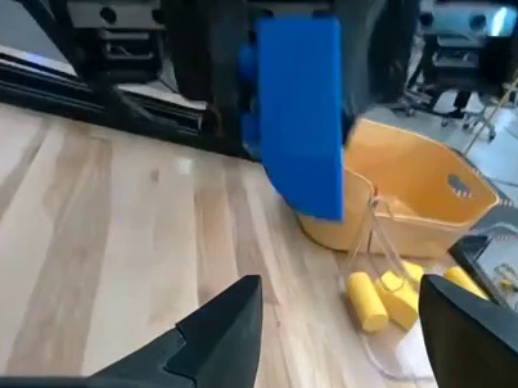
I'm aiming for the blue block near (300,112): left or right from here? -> Left
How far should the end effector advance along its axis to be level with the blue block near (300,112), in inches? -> 0.3 in
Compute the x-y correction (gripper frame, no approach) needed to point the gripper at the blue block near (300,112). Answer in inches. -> Left 0.4 in; up 1.8 in
